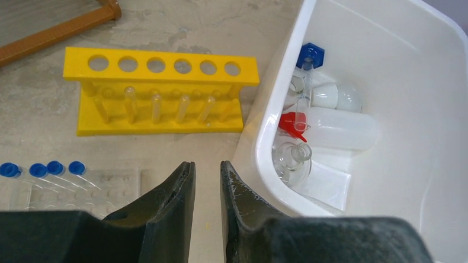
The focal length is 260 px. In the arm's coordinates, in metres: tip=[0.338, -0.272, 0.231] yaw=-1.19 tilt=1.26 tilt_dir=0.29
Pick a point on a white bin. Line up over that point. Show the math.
White bin: at (395, 45)
Spot straight below the gripper: (171, 203)
Gap right in the image ≈ 0.306 m
Gap up in the image ≈ 0.224 m
Image right, in the arm's axes = (cos(yaw), sin(yaw)) = (cos(-1.19), sin(-1.19)) = (0.372, -0.928)
Image up, in the arm's axes = (-sin(yaw), cos(yaw)) = (0.928, 0.372)
Move = gap right × image right + gap up × image up = 0.306 × (0.372, -0.928) + 0.224 × (0.928, 0.372) = (0.322, -0.201) m
New position = tip + move = (0.338, -0.272) + (0.322, -0.201) = (0.660, -0.473) m
Distance to move = √(0.322² + (-0.201)²) = 0.380 m
Lined up before the move (within 0.02 m)? 0.380 ≥ 0.02, so no
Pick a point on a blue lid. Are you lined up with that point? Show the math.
Blue lid: at (10, 171)
Spot straight below the gripper: (171, 203)
Gap right in the image ≈ -0.159 m
Gap up in the image ≈ 0.015 m
Image right, in the arm's axes = (cos(yaw), sin(yaw)) = (cos(-1.19), sin(-1.19)) = (0.372, -0.928)
Image up, in the arm's axes = (-sin(yaw), cos(yaw)) = (0.928, 0.372)
Move = gap right × image right + gap up × image up = -0.159 × (0.372, -0.928) + 0.015 × (0.928, 0.372) = (-0.045, 0.153) m
New position = tip + move = (0.338, -0.272) + (-0.045, 0.153) = (0.293, -0.119) m
Distance to move = √((-0.045)² + 0.153²) = 0.159 m
Lined up (within 0.02 m)? 0.159 ≥ 0.02, so no
